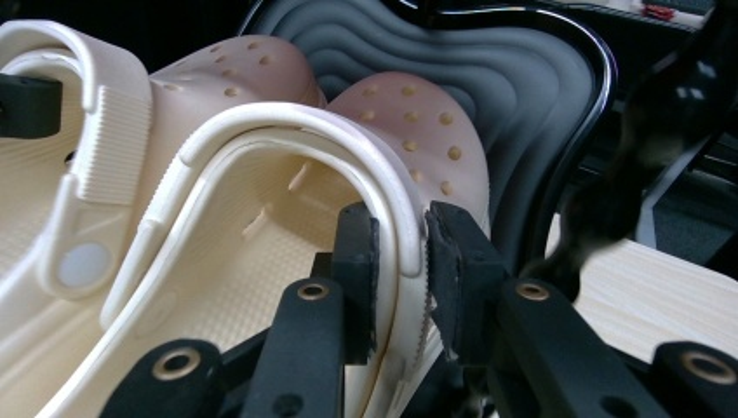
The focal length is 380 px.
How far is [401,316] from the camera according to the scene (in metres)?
0.10

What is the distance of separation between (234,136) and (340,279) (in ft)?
0.22

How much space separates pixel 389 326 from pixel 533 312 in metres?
0.04

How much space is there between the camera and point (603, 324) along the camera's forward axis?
35.2 centimetres

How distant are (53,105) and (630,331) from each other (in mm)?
448

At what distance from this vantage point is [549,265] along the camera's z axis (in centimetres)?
8.3

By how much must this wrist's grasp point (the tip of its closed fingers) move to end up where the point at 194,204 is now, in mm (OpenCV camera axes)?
(-67, -8, 13)

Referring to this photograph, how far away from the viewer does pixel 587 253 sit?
0.09 m

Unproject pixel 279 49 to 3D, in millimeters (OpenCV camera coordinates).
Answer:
(-49, -88, 208)

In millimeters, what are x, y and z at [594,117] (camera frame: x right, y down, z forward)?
(140, -56, 232)

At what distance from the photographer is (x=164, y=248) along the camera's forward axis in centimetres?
12.6

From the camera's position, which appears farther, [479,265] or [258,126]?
[258,126]

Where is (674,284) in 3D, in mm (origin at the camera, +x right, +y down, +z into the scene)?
(328, 82, 402)

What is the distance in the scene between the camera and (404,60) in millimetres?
275

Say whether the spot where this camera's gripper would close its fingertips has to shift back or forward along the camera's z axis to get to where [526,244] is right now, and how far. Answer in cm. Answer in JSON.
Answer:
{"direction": "forward", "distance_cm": 10.4}

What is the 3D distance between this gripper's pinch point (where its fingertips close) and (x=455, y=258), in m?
0.04

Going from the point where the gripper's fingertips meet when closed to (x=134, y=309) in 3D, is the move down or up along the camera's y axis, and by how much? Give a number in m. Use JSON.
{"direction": "down", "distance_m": 0.026}

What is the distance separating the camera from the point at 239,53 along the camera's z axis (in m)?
0.20

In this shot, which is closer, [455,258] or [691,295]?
[455,258]

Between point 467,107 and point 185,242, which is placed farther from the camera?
point 467,107

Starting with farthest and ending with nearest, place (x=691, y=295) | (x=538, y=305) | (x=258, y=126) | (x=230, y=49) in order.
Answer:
(x=691, y=295) → (x=230, y=49) → (x=258, y=126) → (x=538, y=305)

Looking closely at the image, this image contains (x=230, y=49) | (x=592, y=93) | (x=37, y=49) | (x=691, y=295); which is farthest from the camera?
(x=691, y=295)

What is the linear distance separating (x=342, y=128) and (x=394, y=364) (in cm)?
6.4

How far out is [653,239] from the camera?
1477mm

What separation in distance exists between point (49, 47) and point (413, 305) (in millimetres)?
163

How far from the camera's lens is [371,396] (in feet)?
0.33

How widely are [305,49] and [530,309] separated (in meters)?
0.28
